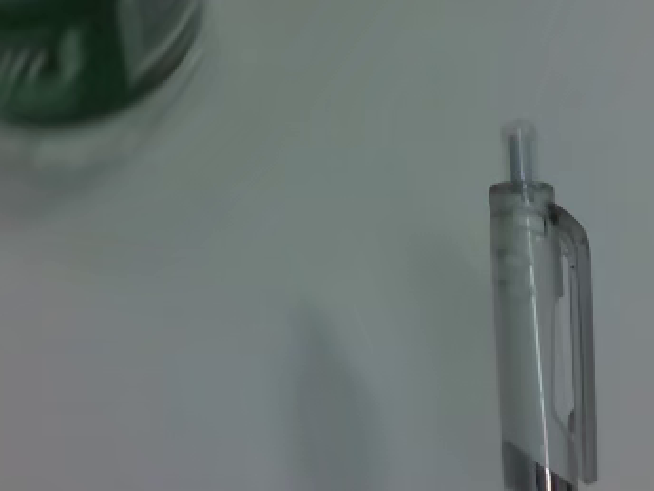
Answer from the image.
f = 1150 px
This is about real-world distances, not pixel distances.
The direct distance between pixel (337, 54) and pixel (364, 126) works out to 1.8 centimetres.
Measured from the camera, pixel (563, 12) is 26.0 centimetres away.
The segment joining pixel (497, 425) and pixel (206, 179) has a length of 7.8 centimetres.
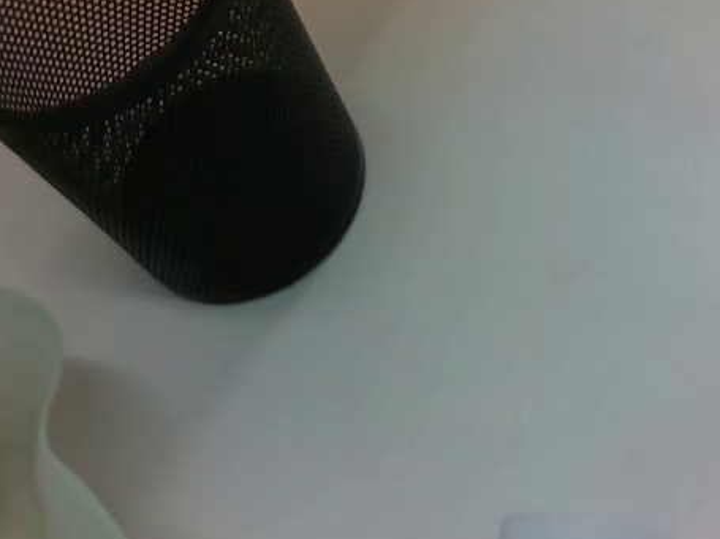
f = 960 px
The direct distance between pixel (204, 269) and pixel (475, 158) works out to 8.4 centimetres.
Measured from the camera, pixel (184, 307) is 28.4 centimetres away.
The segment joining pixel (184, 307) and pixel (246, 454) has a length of 5.0 centimetres.
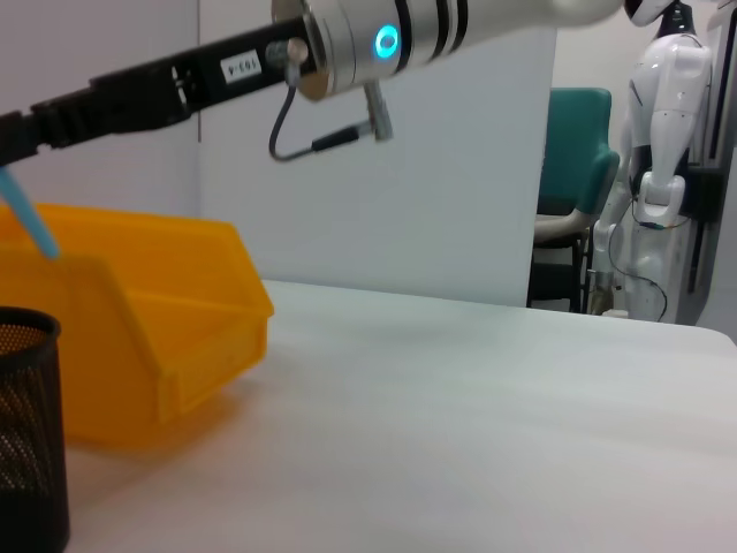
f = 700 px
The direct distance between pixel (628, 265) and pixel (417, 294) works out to 113.3 centimetres.
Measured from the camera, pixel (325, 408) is 48.3 centimetres away.
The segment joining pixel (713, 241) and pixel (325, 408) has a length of 163.4 centimetres.
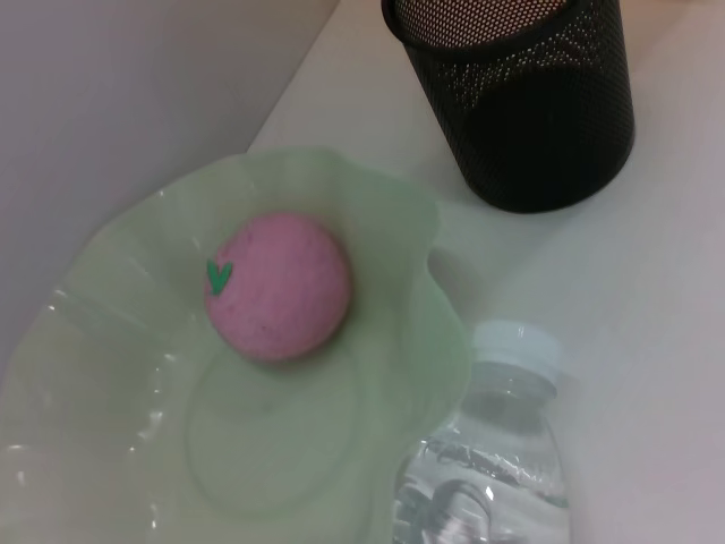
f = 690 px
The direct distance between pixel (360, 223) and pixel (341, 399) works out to 7.7 centimetres.
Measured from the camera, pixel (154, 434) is 33.0 centimetres away.
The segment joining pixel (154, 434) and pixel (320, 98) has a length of 20.6 centimetres.
